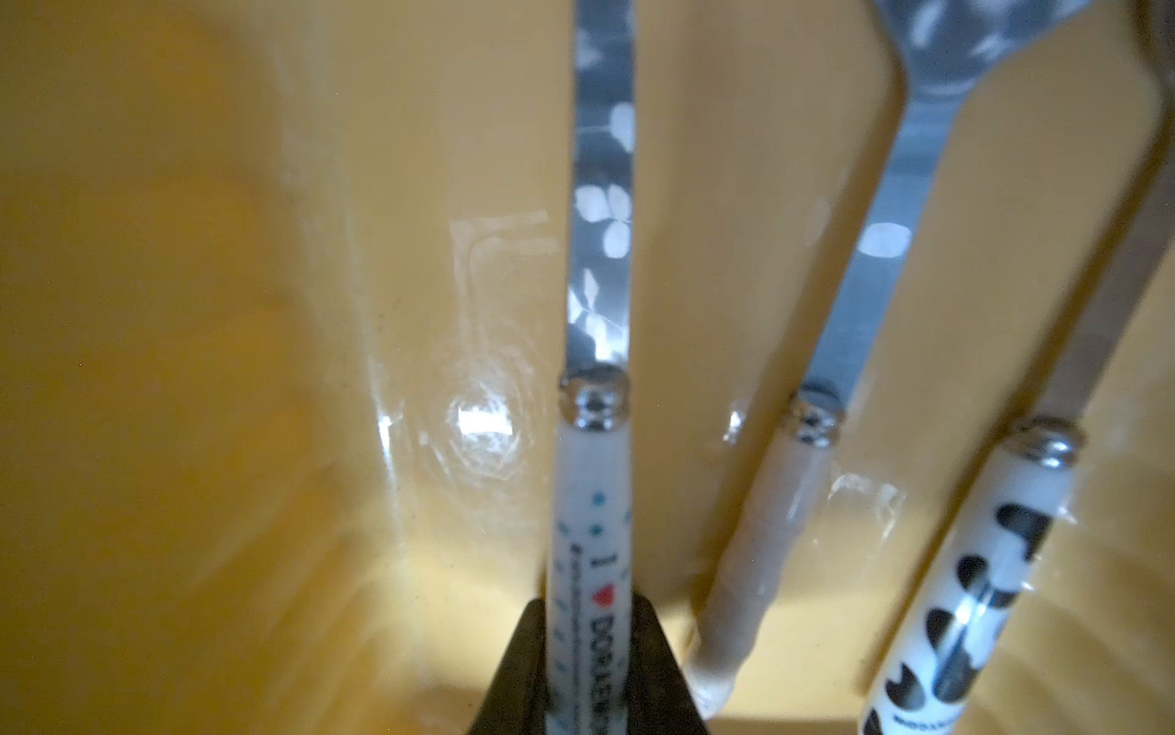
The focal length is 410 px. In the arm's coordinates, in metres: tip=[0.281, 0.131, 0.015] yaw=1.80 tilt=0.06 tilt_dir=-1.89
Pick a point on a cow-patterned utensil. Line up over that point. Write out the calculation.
Cow-patterned utensil: pixel (944, 644)
Going straight down, the gripper lands at: (584, 607)
Offset right in the image: about 0.072 m
Offset up in the image: about 0.008 m, after correcting for the viewing angle (in raw pixels, the point is below the landing spot)
Image right, in the arm's axes = (cos(yaw), sin(yaw)) = (cos(1.80), sin(1.80)) = (-0.227, 0.974)
Image up, in the arm's axes = (-sin(yaw), cos(yaw)) = (-0.974, -0.227)
Move = offset right * image right + offset up * image up = 0.072 * (-0.227, 0.974) + 0.008 * (-0.974, -0.227) = (-0.024, 0.068) m
Target = tip + move = (0.281, 0.131) + (-0.024, 0.068) = (0.257, 0.199) m
Distance to move = sqrt((-0.024)^2 + 0.068^2) = 0.072 m
Lined up before moving (within 0.02 m)? 0.072 >= 0.02, so no
